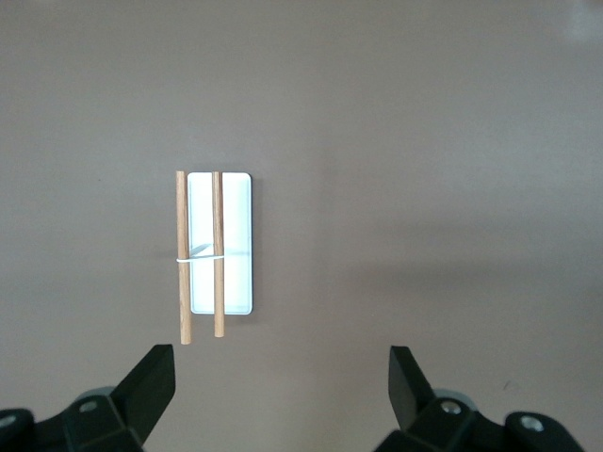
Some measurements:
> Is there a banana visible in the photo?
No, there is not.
> depth of the point located at (236, 245)
23.9 inches.
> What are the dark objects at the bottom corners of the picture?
Black gripper fingers.
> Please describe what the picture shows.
The picture shows a white rectangular object with two wooden sticks and a thin pale band across it on a plain greyish surface, with two black gripper fingers at the lower edge.
